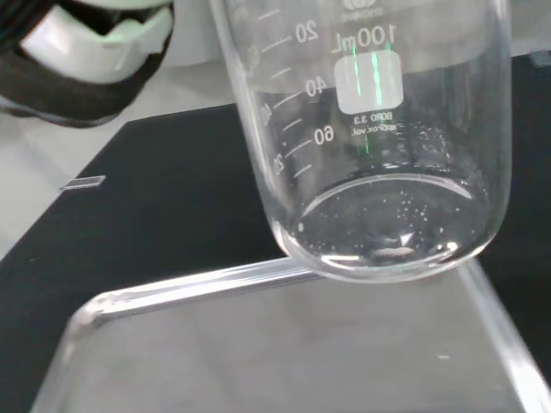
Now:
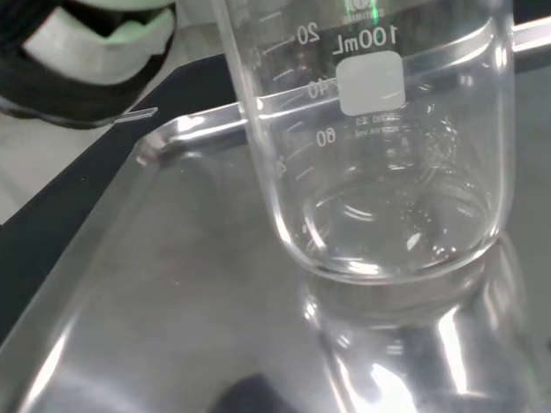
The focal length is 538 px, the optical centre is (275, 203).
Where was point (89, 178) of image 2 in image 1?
[40, 264]
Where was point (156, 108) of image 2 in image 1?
[104, 177]
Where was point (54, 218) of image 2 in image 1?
[7, 310]
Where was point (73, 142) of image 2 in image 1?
[28, 171]
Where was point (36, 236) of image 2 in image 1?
out of view
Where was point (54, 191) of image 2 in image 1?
[7, 275]
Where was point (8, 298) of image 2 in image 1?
out of view
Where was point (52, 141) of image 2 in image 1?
[7, 170]
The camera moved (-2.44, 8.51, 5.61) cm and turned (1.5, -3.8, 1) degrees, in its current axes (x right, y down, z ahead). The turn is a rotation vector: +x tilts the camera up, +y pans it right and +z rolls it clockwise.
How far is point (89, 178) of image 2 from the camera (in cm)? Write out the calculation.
In image 1: (40, 264)
Lens distortion: small
Corrected for the turn = (40, 264) rotated by (-1.5, 3.8, -1) degrees = (82, 280)
Disparity in y = 280 - 178 = 102 px
Pixels from centre = 280 - 203 = 77 px
Depth = (focal length × move down - pixels from centre × move ahead) / disparity = (538 × 8.51 - 77 × 5.61) / 102 = (4578.38 - 431.97) / 102 = 4146.41 / 102 = 40.7 cm
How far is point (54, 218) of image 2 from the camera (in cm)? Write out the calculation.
In image 1: (7, 310)
Lens distortion: small
Corrected for the turn = (7, 310) rotated by (-1.5, 3.8, -1) degrees = (51, 326)
Disparity in y = 326 - 218 = 108 px
Pixels from centre = 326 - 203 = 123 px
Depth = (focal length × move down - pixels from centre × move ahead) / disparity = (538 × 8.51 - 123 × 5.61) / 108 = (4578.38 - 690.03) / 108 = 3888.35 / 108 = 36.0 cm
